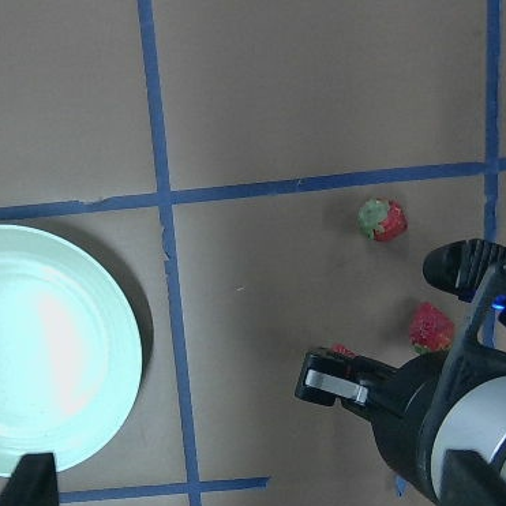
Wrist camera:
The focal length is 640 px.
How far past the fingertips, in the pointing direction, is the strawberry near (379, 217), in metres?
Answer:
0.303
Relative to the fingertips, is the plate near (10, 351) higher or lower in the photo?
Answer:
higher
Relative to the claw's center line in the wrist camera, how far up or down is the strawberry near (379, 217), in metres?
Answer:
up by 0.045
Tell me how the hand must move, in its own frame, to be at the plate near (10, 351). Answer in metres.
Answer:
left by 0.167; down by 0.059; forward by 0.327
